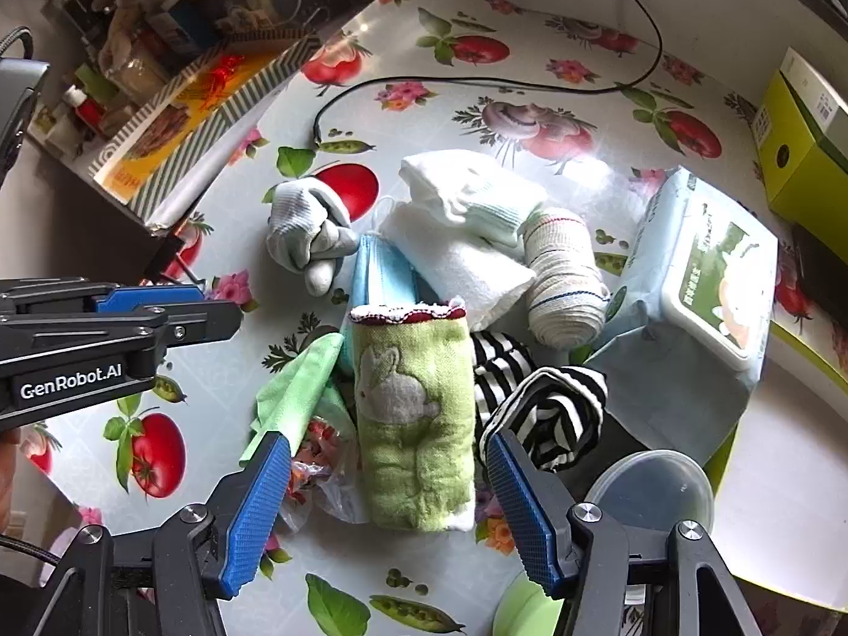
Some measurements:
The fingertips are 86 mm off the work surface.
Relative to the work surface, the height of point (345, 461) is 21 mm.
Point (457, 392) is 54 mm above the work surface.
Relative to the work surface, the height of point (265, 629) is 0 mm.
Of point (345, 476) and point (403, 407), point (403, 407) is higher.
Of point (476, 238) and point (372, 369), point (476, 238) is lower.
